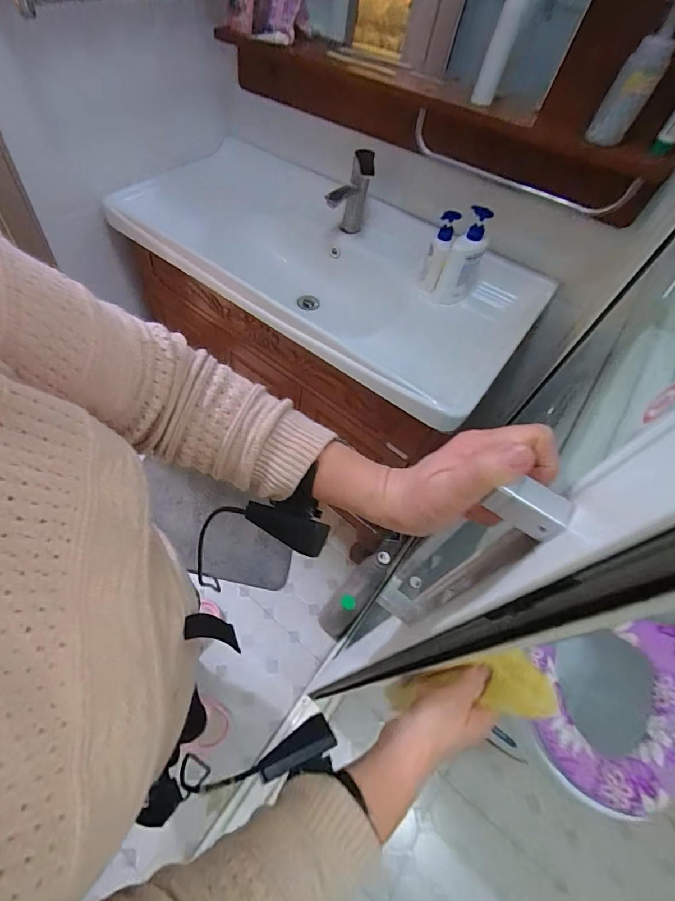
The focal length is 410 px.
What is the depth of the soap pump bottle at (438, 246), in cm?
90.3
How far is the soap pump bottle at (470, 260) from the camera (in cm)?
87.7
